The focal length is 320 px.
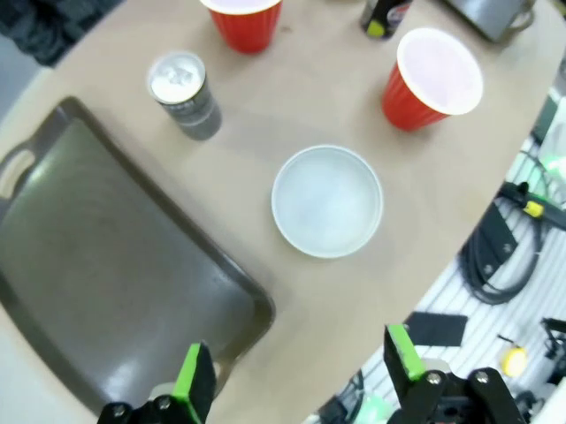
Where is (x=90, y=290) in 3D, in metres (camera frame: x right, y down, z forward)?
(-0.211, 0.081, 0.316)

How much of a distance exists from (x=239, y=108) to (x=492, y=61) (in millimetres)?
365

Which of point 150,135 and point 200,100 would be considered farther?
point 150,135

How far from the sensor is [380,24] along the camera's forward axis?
313 millimetres

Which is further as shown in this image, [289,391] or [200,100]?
[289,391]

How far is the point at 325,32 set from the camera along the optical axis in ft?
1.133

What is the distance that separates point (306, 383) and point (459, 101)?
1.090 ft

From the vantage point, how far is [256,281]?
1.116 ft

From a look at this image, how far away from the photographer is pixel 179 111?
257 millimetres

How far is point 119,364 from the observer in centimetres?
31.7

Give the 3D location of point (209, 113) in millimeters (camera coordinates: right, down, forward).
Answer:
(-66, -103, 298)

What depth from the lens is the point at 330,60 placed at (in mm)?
345

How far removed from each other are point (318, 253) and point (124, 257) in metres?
0.207

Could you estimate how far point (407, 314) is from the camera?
33.6cm

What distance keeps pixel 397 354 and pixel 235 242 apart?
0.257 metres

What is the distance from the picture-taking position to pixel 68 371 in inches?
12.24

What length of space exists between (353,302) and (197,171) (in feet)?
0.737

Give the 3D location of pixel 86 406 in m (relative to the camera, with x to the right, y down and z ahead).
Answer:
(-0.244, 0.241, 0.309)

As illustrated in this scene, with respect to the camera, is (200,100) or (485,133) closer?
(200,100)

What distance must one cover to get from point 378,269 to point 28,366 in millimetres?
470

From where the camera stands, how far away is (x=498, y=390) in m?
0.072
